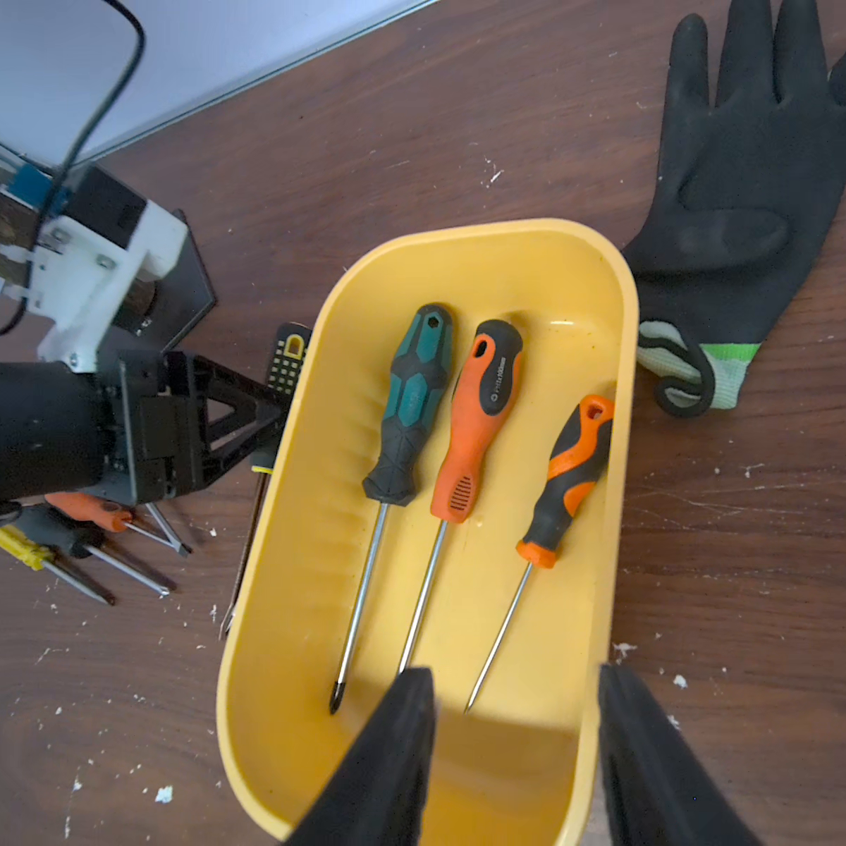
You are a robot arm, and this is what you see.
| TCP to the black textured glove seen at column 748, row 183 along tool axis (millimetres) | 204 |
| sideways and up-down gripper shift to the black textured glove seen at column 748, row 183 (millimetres; use signs: + is right and up) | 121, 83 |
| remaining stroke from the jaw tips to the storage box seen at column 271, row 660 (millimetres) | 91 |
| sideways alignment to the storage box seen at column 271, row 660 (millimetres; count right as positive) | -112 |
